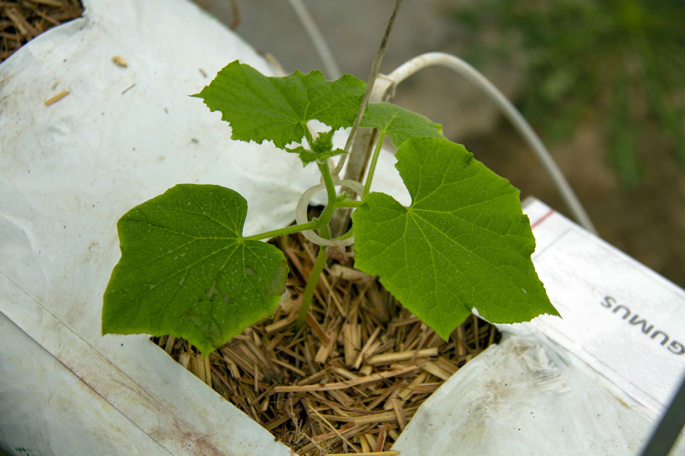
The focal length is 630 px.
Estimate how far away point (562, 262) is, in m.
0.37
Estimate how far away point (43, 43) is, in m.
0.33
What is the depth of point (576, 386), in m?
0.31
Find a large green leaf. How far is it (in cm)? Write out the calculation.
Position in the image: (451, 240)
Edge pixels: (396, 156), (525, 320)
Apparent size = √((525 − 396)² + (320 − 156)²) = 209 px
Actual size ≈ 8.7 cm
Distance = focal length × actual size ÷ apparent size = 630 × 8.7 ÷ 209 = 26.2 cm
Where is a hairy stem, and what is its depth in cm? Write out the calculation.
Position in the image: (313, 280)
Edge pixels: (298, 329), (326, 223)
Apparent size = √((326 − 298)² + (329 − 223)²) = 110 px
Actual size ≈ 5.4 cm
Distance = focal length × actual size ÷ apparent size = 630 × 5.4 ÷ 110 = 30.9 cm
